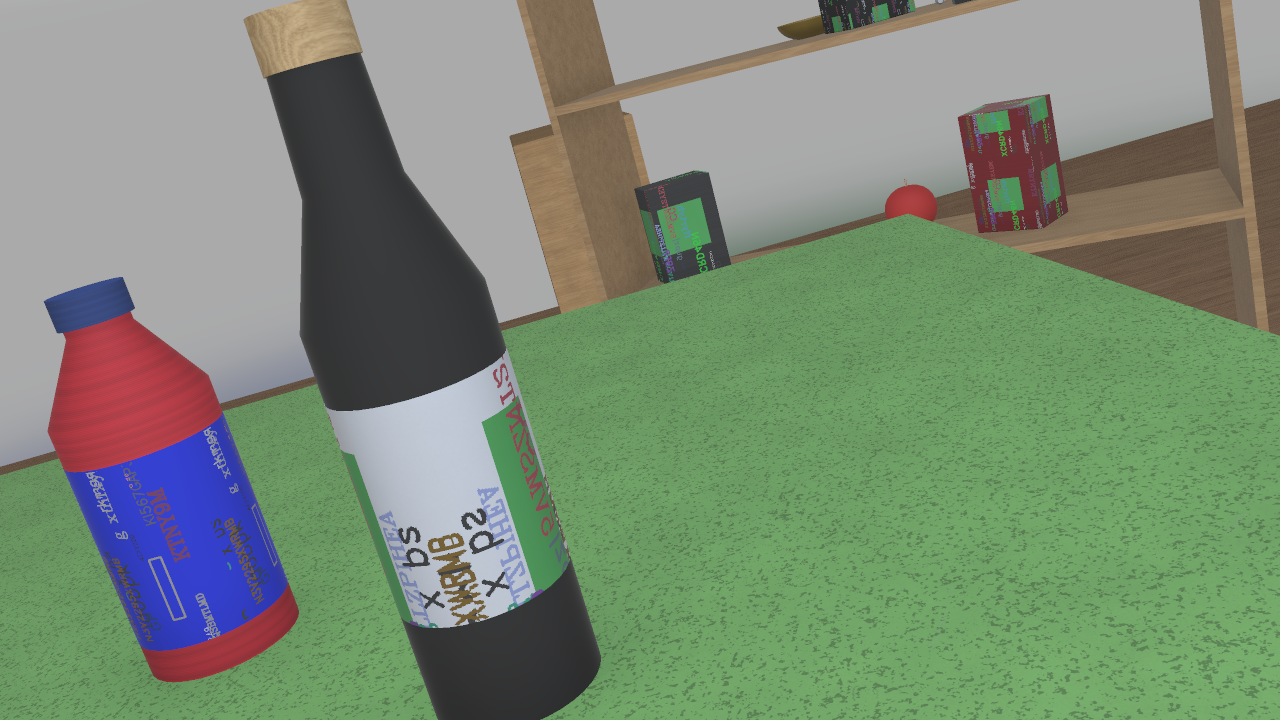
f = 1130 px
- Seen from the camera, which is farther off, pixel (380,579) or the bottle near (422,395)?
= pixel (380,579)
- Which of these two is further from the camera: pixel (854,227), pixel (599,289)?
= pixel (854,227)
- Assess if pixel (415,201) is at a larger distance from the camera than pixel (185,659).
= no
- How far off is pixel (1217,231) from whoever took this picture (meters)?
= 3.241
